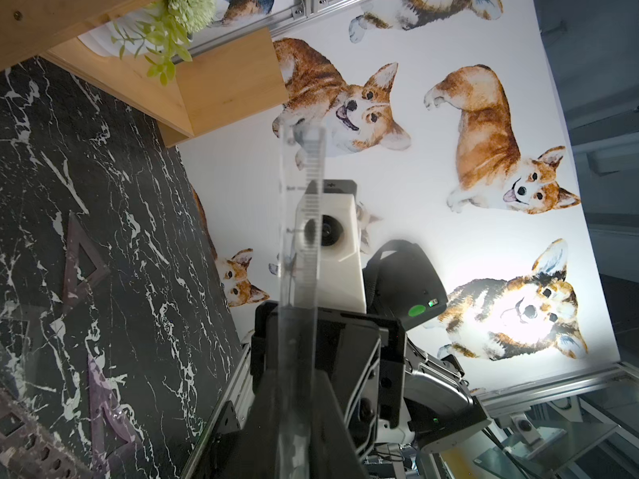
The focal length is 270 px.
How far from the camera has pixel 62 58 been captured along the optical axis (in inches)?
10.10

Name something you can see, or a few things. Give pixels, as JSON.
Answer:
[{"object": "clear ruler", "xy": [301, 174]}]

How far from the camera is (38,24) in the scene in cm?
22.5

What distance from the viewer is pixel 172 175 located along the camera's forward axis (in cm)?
57.6

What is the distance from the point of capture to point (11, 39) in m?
0.226

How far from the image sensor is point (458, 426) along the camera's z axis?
38.1 centimetres

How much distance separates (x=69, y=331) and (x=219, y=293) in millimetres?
388

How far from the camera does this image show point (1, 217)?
0.227 metres

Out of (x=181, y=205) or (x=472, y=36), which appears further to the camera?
(x=472, y=36)

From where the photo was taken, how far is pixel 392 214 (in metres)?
0.741

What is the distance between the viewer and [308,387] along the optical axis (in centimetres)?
8.1

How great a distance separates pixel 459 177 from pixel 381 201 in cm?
20.6

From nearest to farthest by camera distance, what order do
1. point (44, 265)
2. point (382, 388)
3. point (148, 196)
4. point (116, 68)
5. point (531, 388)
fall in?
point (382, 388) < point (44, 265) < point (116, 68) < point (148, 196) < point (531, 388)

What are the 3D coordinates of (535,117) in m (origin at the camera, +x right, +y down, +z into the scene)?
(0.533, -0.286, 0.713)

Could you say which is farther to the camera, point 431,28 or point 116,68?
point 431,28

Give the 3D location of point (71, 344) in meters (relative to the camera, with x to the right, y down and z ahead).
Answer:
(-0.265, 0.105, 0.264)

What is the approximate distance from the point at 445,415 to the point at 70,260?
506mm

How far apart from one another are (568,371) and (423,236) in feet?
1.572
